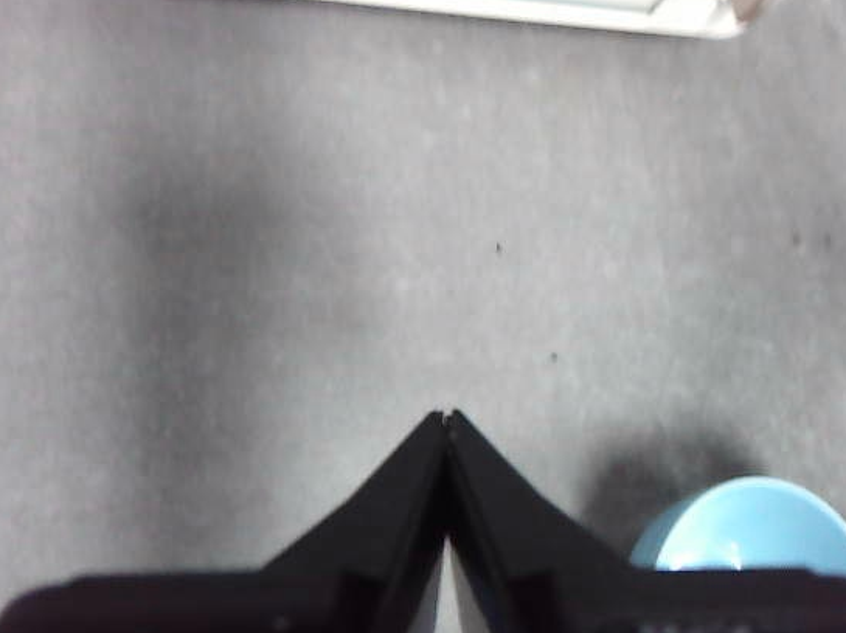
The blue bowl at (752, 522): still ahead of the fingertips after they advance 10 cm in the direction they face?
Yes.
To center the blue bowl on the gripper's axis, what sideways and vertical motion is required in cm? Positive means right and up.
[13.9, -14.1]
